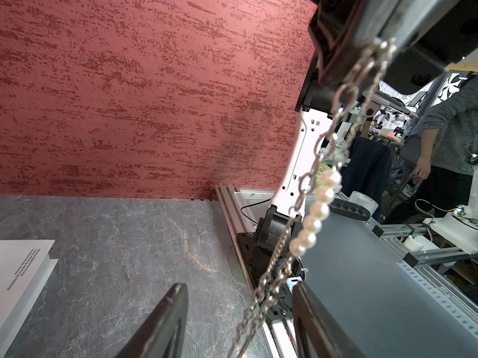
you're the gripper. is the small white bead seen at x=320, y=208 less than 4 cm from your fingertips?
no

